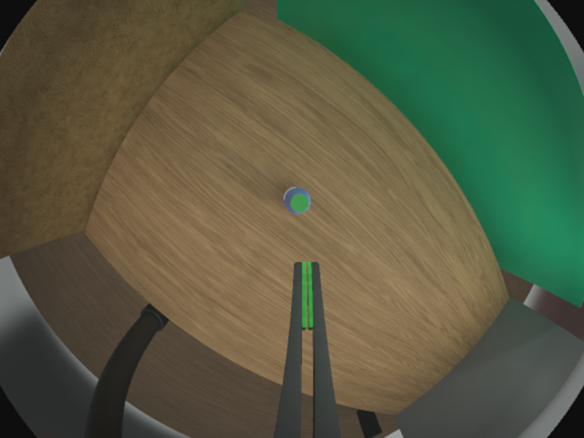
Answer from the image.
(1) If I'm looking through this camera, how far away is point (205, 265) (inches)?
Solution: It's 19.7 inches away.
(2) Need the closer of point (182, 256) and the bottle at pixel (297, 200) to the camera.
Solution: That's the bottle at pixel (297, 200).
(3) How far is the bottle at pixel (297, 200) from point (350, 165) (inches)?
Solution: About 8.6 inches, straight-line.
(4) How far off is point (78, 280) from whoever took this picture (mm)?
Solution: About 1415 millimetres from the camera.
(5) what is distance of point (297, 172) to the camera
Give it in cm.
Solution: Depth: 47.4 centimetres.
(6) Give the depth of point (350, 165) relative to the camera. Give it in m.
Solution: The depth is 0.477 metres.
